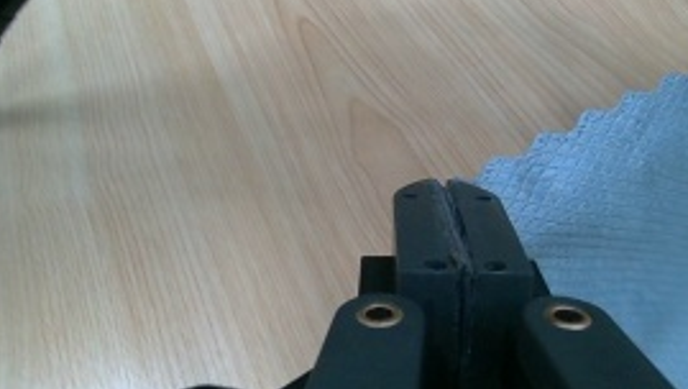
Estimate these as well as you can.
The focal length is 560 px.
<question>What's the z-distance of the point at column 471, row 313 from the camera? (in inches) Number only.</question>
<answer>3.1</answer>
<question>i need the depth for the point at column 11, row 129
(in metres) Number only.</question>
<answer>0.220</answer>
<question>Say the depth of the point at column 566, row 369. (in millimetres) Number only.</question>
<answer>60</answer>
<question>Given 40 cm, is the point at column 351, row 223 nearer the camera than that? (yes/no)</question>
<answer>Yes.</answer>
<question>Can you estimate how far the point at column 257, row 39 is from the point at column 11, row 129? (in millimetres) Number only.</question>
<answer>103</answer>
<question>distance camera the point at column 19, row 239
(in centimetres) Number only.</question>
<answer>19.0</answer>
